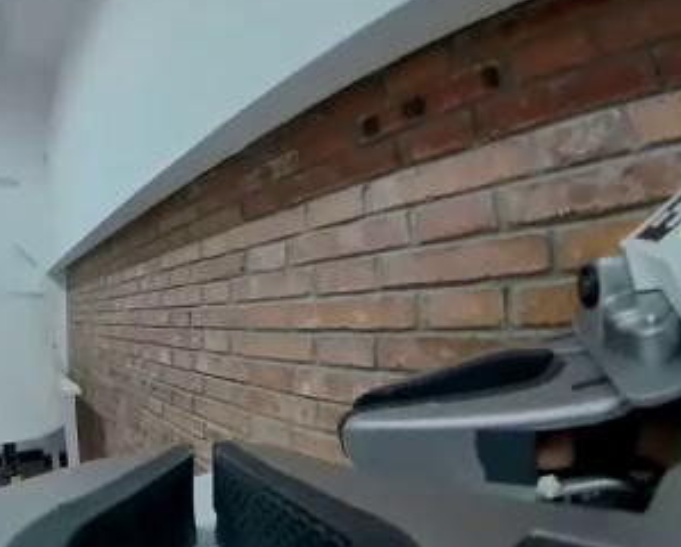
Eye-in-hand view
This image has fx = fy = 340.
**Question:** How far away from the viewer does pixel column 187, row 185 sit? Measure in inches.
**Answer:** Somewhere near 34.9 in.

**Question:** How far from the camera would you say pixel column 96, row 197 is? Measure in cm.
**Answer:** 100.9 cm.

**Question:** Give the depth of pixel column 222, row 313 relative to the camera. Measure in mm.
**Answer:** The depth is 768 mm.

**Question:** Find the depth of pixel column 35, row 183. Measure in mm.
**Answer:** 1793 mm from the camera.

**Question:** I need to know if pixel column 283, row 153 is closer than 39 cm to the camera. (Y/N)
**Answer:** N

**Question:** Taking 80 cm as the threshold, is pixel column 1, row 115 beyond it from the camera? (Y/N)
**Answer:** Y

